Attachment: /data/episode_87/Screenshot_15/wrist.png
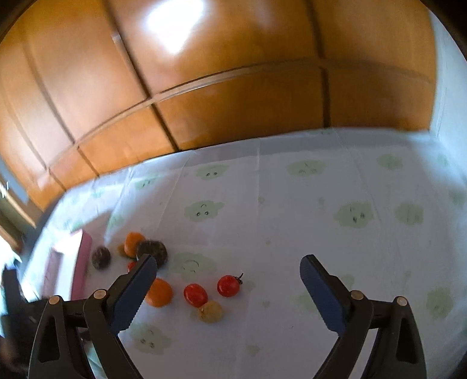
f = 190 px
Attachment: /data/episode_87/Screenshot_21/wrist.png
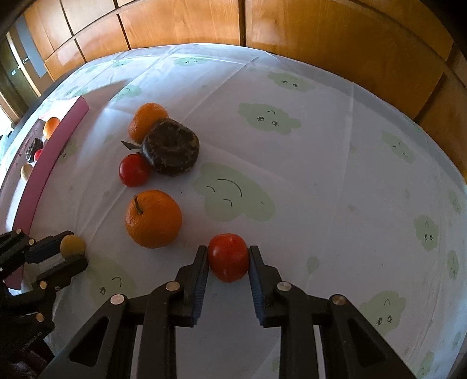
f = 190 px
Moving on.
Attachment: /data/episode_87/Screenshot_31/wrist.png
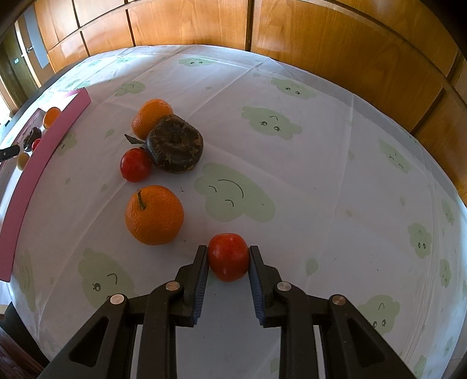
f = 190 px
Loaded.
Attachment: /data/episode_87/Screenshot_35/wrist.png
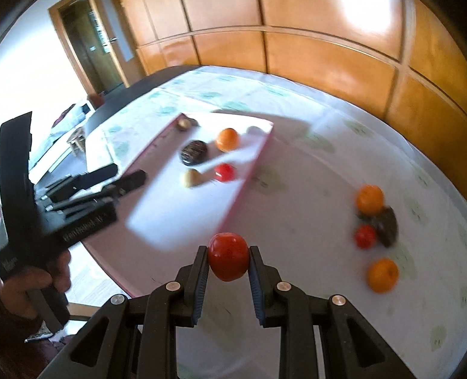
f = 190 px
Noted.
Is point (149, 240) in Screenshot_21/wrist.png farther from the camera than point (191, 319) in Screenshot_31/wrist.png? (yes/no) Yes
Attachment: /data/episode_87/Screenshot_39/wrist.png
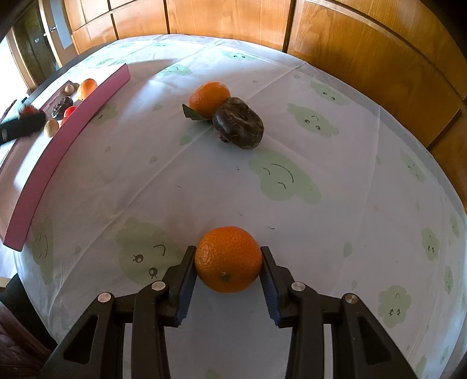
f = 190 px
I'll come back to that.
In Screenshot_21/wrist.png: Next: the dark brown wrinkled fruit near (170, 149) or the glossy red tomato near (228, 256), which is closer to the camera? The glossy red tomato
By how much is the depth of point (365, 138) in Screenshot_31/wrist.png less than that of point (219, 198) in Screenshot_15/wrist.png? 11.1 centimeters
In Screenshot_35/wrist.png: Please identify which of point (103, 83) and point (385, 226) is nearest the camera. Point (385, 226)
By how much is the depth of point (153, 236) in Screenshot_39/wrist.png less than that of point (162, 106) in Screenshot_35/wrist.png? 32.4 centimeters
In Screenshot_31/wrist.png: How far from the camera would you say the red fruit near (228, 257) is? 10.1 centimeters
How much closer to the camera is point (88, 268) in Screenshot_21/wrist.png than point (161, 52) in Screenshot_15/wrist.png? 17.6 centimeters
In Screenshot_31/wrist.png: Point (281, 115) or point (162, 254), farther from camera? Point (281, 115)
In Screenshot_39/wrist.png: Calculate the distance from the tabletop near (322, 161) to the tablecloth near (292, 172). 4.0 centimeters
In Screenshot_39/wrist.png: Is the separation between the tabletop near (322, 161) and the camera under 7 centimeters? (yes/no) No
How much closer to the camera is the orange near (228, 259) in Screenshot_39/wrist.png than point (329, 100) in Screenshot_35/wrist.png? 26.8 centimeters
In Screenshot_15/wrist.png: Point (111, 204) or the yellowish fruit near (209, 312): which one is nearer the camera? The yellowish fruit near (209, 312)
